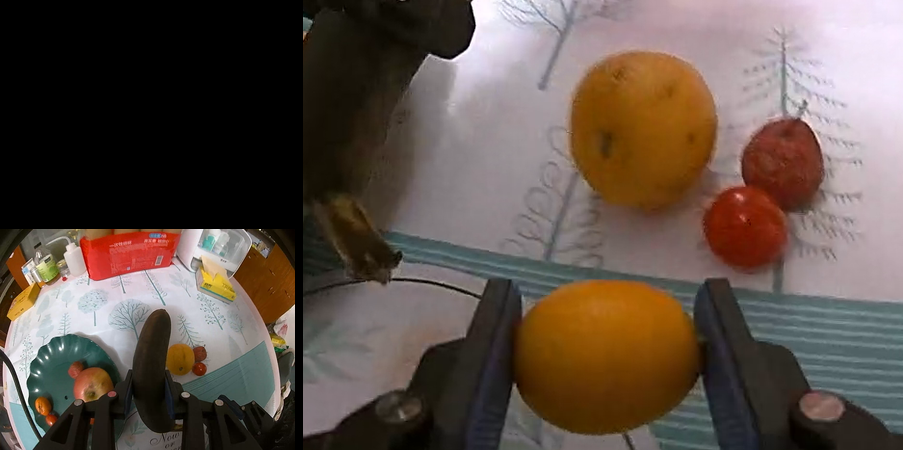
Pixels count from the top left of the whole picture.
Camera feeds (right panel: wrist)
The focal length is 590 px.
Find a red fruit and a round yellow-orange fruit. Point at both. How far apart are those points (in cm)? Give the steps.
Red fruit: at (784, 160), depth ≈ 19.3 cm
Round yellow-orange fruit: at (644, 129), depth ≈ 18.6 cm
Difference across the image ≈ 4.9 cm
Depth difference = 19.3 - 18.6 = 0.7 cm
Straight-line distance = sqrt(difference across the image^2 + depth difference^2) = sqrt(4.9^2 + 0.7^2) = 4.9 cm
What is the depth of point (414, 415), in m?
0.074
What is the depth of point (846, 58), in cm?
26.1
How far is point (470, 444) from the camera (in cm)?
7.3
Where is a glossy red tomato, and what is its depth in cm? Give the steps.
Pixel: (745, 227)
Opposite edges: (714, 198), (776, 261)
Size in the image = sqrt((776 - 714)^2 + (261 - 198)^2) = 88 px
Physical size ≈ 2.9 cm
Distance from the camera = focal length * physical size / size in the image = 590 * 2.9 / 88 = 19.4 cm
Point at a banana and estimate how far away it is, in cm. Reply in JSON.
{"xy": [344, 112], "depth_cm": 13.8}
